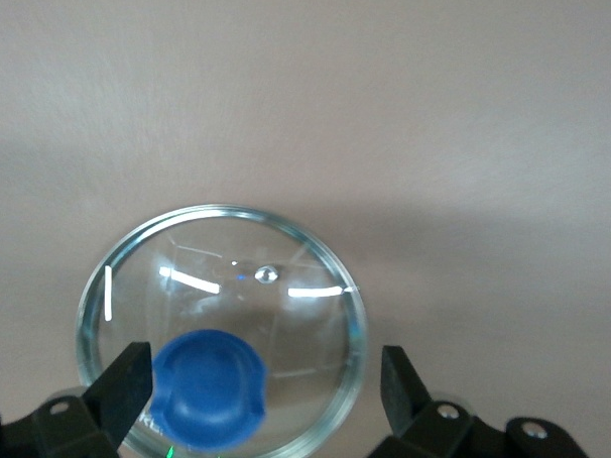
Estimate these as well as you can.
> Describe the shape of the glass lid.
The glass lid is round.
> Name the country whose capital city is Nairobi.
Nairobi is the capital of Kenya.
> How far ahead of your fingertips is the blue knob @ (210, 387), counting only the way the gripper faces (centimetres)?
2.4 cm
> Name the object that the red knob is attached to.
The knob is blue, not red; it's on a glass lid.
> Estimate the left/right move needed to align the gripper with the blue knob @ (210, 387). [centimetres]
Left: 2.9 cm
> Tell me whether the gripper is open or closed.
The gripper is open.
